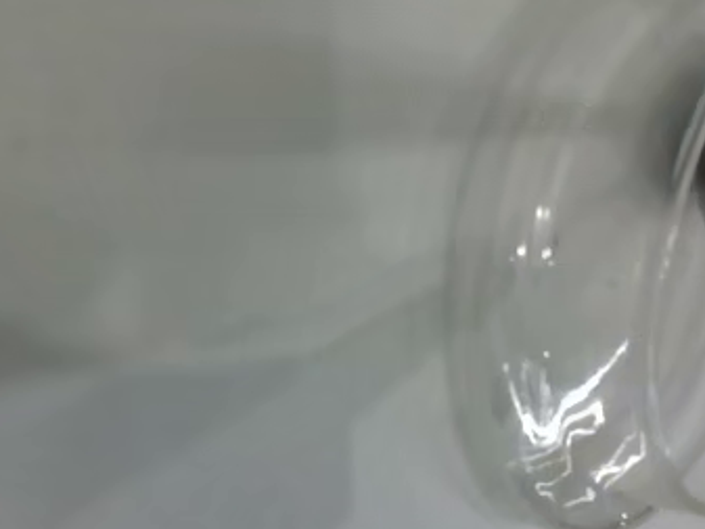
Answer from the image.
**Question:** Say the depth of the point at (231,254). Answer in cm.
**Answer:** 14.2 cm

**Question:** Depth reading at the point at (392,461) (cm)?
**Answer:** 17.3 cm

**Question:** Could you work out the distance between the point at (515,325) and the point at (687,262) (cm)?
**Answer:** 5.1 cm

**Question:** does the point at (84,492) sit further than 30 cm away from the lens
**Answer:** no

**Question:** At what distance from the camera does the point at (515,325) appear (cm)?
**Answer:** 19.0 cm

